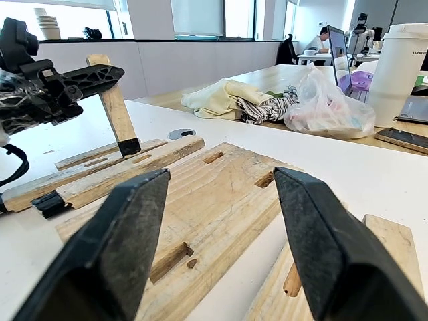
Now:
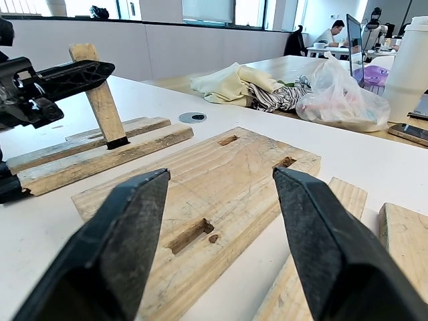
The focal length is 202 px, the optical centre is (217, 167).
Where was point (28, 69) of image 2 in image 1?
moved
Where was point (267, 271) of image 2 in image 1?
[248, 293]
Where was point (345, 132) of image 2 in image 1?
[331, 140]
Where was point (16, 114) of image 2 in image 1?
moved
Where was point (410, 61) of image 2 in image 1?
[391, 67]
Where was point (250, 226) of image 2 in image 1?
[230, 247]
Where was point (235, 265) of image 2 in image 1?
[217, 288]
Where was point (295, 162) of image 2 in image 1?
hidden
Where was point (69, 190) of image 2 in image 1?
[57, 217]
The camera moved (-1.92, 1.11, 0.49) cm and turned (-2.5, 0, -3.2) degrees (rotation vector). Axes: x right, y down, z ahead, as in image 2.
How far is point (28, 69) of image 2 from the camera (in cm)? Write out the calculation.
In image 1: it moved, so can't triangulate
Depth ≈ 19.0 cm
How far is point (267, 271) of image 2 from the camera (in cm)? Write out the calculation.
In image 1: (248, 293)
Lens distortion: small
Corrected for the turn = (248, 293) rotated by (2.5, 0, 3.2) degrees = (241, 283)
Shift in x = 241 - 267 = -26 px
Pixels from centre = 241 - 217 = 24 px
Depth = (focal length * move right - pixels from centre * move ahead) / shift = (202 * (-1.92) - 24 * 0.49) / (-26) = (-387.84 - 11.76) / (-26) = -399.6 / (-26) = 15.4 cm
